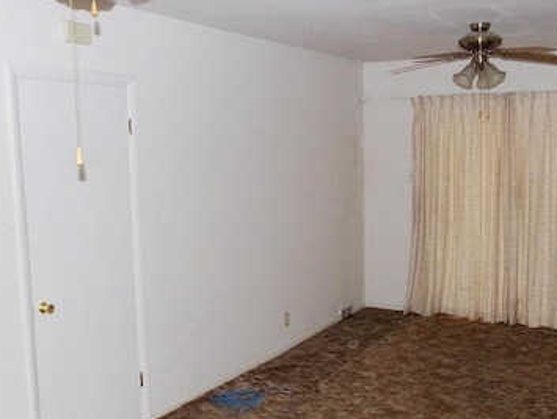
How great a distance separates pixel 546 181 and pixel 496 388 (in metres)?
2.14

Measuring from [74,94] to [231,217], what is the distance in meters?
1.56

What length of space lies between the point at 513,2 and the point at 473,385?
2.50 meters

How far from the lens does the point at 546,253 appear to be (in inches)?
239

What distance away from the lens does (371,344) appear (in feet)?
19.0

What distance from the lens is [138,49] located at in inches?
161

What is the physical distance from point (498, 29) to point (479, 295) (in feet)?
8.85

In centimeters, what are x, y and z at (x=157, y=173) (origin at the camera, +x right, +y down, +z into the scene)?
(-71, -21, 429)

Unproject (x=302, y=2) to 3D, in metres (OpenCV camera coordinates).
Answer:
(0.13, -1.09, 3.81)

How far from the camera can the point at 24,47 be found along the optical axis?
3.44 metres

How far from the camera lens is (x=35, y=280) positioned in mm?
3518

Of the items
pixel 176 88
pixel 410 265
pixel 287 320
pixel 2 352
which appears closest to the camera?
pixel 2 352

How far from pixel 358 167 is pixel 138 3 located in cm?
337

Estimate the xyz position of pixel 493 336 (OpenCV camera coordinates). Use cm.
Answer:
(182, 108, 590)

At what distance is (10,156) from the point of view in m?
3.36

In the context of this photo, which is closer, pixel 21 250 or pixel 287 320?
pixel 21 250

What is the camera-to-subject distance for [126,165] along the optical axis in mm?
4055

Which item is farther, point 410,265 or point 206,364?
point 410,265

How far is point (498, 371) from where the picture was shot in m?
5.04

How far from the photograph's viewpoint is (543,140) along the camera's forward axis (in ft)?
19.7

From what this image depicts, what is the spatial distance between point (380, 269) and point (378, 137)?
4.25 feet

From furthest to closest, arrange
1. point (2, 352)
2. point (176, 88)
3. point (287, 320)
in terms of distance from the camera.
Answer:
point (287, 320)
point (176, 88)
point (2, 352)

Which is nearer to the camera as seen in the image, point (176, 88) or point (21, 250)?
point (21, 250)
